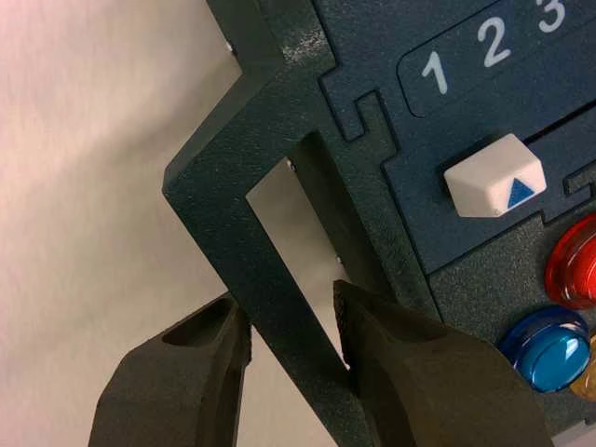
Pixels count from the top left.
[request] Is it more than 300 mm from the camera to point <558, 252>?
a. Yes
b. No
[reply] b
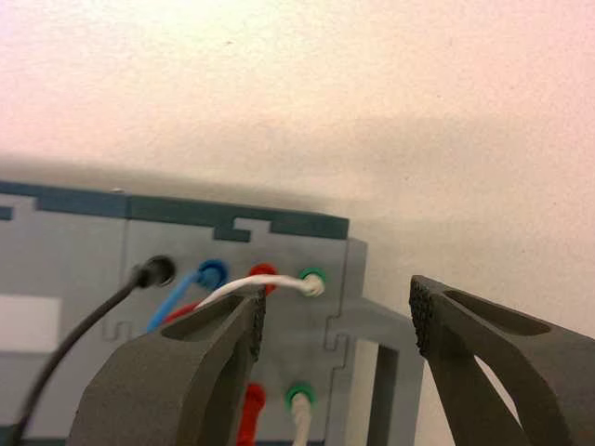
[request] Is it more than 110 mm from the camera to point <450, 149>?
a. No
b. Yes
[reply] b
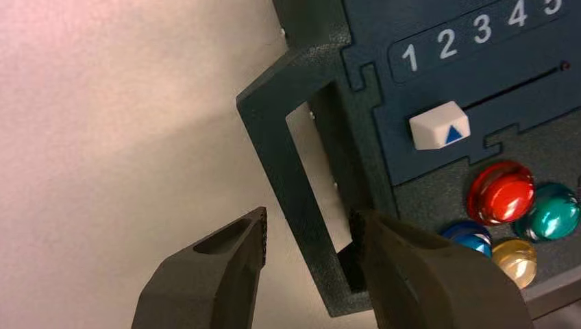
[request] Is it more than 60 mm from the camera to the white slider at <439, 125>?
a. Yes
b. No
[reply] a
